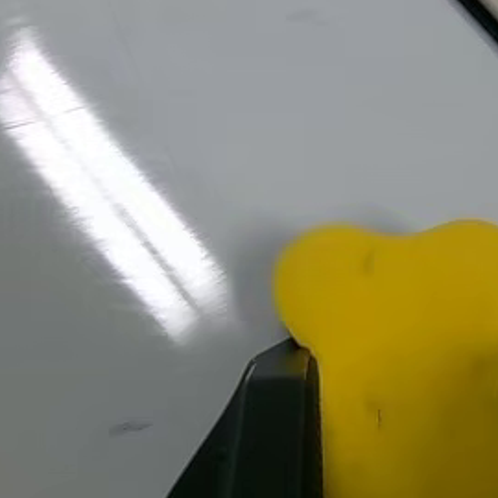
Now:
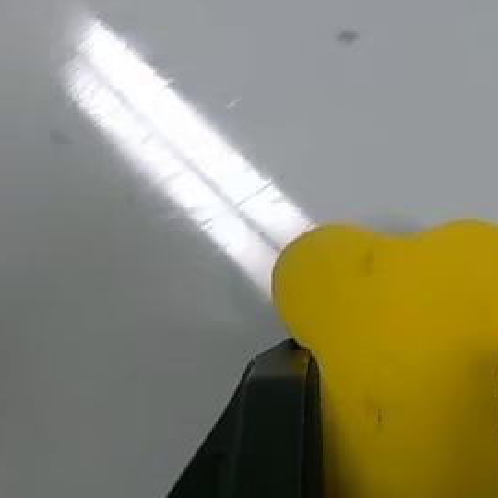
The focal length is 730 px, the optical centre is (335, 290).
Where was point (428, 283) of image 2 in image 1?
moved
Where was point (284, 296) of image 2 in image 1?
moved
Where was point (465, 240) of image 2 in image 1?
moved
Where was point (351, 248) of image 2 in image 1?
moved
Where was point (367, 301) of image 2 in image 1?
moved
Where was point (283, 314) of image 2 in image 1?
moved
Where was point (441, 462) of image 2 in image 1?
moved
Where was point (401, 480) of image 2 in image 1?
moved
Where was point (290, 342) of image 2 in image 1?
on the gripper
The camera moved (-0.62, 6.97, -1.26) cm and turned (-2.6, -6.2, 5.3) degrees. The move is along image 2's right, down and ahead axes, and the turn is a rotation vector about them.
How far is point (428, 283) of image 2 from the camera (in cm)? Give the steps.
In image 1: it moved, so can't triangulate
Depth by eye ≈ 9.6 cm
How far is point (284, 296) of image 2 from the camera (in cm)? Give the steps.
In image 1: it moved, so can't triangulate
Depth by eye ≈ 9.7 cm
